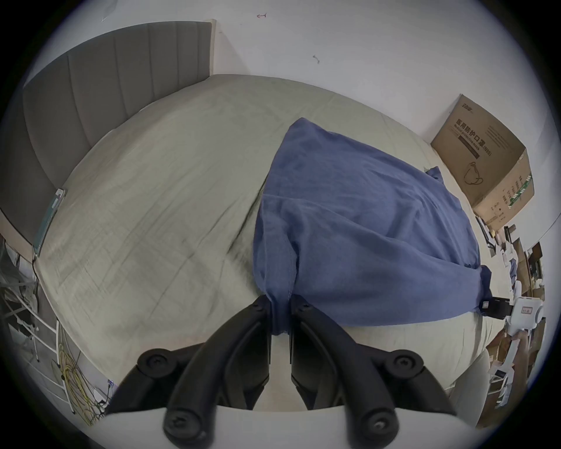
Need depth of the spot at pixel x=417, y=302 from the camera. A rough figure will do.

~0.15 m.

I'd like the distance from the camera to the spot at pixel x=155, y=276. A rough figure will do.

~0.13 m.

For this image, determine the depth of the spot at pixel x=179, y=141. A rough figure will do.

~0.25 m.

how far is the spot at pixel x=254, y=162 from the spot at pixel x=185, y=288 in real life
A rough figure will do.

~0.20 m.

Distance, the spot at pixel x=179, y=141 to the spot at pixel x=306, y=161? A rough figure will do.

~0.24 m.

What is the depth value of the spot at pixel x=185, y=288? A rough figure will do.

~0.14 m.

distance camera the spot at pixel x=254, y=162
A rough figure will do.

~0.24 m.

